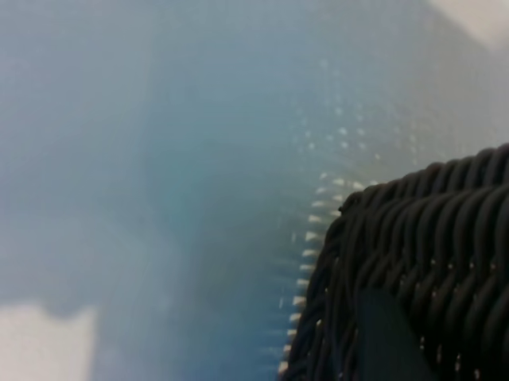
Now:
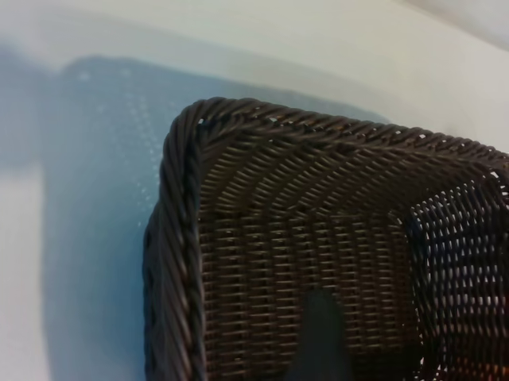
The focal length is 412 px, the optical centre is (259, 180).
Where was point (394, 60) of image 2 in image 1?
out of view
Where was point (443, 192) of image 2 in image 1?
out of view
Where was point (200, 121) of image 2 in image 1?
moved
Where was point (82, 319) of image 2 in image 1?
out of view
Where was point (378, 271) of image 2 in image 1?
out of view
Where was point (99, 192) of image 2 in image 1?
[237, 225]
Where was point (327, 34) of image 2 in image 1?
out of view
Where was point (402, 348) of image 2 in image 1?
out of view
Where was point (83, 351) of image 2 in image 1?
out of view
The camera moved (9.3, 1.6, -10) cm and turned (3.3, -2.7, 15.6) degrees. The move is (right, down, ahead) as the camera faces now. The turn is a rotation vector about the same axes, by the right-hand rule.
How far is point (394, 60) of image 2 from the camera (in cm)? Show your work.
In image 1: out of view, so can't triangulate
Depth ~ 42.3 cm
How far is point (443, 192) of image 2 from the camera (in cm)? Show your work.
In image 1: out of view, so can't triangulate
Depth ~ 32.8 cm
